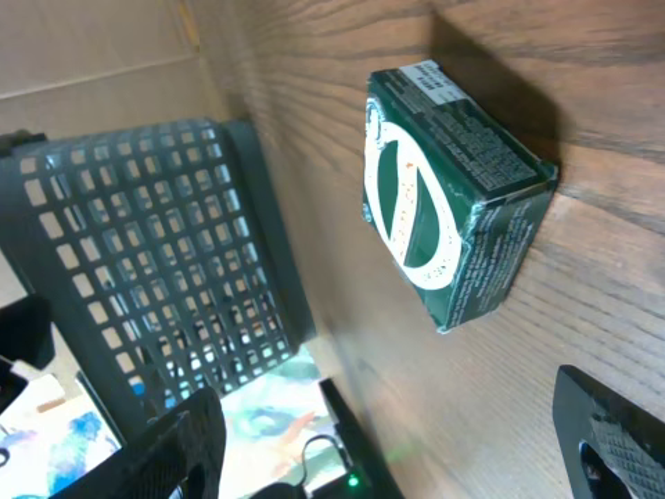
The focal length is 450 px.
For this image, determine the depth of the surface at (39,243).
48.1 centimeters
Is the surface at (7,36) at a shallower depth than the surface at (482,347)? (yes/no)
no
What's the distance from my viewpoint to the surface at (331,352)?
59.1 centimeters
